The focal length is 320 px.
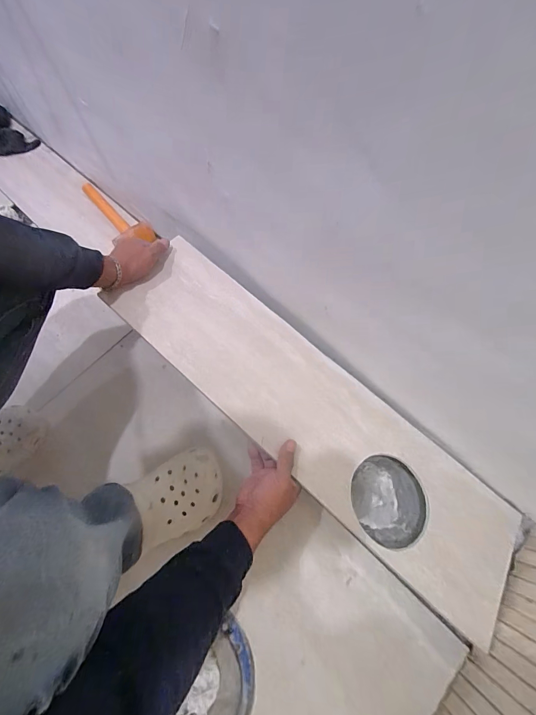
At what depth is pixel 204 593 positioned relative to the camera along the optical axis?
370mm

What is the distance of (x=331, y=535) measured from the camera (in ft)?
1.87

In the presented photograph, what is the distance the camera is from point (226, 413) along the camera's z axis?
20.47 inches

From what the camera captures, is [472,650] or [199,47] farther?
[472,650]

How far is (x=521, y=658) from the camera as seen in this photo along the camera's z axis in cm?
47.1

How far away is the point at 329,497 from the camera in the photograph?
520 mm

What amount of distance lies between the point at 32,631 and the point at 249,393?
387mm

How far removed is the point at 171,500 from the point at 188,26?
0.60 metres

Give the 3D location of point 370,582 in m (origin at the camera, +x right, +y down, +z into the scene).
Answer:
(0.154, 0.343, 0.557)

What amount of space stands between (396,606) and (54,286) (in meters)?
0.69

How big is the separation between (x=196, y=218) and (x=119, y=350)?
33.0 cm

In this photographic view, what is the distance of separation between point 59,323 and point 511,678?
93.2 centimetres

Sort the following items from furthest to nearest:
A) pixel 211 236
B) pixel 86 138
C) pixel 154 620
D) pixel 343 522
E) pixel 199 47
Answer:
pixel 86 138 > pixel 211 236 > pixel 343 522 > pixel 154 620 > pixel 199 47

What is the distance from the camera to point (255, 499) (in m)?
0.47

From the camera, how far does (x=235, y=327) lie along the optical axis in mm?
561

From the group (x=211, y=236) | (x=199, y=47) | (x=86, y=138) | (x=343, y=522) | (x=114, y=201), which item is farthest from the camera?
(x=114, y=201)

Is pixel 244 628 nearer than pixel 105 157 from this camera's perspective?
Yes

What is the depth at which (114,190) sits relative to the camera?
0.78m

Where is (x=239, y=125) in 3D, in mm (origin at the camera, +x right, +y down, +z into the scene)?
(-35, -278, 357)

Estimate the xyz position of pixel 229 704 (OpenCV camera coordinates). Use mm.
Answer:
(-61, 489, 510)

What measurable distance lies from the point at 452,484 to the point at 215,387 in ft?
1.33

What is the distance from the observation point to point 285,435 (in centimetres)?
52.4
